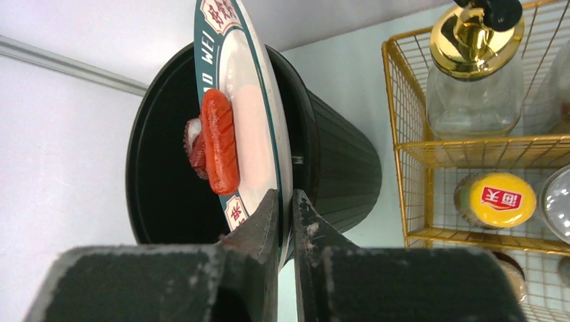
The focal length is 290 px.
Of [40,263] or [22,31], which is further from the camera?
[40,263]

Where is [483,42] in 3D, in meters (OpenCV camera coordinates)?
(0.081, -0.050, 0.118)

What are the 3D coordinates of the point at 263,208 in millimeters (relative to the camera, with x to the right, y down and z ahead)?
(-9, 18, 113)

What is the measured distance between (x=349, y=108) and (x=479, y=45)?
0.36m

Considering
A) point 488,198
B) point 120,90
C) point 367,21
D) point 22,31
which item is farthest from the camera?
point 120,90

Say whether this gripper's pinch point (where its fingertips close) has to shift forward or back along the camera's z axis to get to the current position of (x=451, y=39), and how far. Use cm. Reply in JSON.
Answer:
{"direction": "back", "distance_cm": 2.3}

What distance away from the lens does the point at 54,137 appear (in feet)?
2.01

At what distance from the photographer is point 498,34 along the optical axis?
0.12 meters

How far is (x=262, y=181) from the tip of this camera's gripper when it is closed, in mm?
54

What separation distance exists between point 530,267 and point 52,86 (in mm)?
880

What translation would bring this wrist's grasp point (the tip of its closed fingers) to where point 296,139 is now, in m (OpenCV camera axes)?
(0.007, -0.034, 0.069)

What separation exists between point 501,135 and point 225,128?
7.74 inches

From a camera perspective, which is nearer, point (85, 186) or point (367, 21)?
point (367, 21)

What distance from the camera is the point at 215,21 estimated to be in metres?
0.20

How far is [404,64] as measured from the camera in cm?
24.8

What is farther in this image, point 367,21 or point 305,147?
point 367,21

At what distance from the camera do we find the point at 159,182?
1.118 ft

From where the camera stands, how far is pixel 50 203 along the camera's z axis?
602 millimetres

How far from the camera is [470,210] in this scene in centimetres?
18.9

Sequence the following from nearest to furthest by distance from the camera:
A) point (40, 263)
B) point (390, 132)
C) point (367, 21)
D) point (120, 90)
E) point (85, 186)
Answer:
1. point (390, 132)
2. point (367, 21)
3. point (40, 263)
4. point (85, 186)
5. point (120, 90)

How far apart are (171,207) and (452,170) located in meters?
0.36

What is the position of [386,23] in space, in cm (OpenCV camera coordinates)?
(15.9, -22.1, 45.8)

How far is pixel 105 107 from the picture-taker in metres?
0.70

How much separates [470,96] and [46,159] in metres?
0.75

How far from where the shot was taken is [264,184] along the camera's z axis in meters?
0.20

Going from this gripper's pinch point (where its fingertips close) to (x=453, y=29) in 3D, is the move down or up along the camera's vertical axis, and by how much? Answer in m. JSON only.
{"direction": "up", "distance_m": 0.075}

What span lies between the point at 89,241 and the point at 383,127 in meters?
0.69
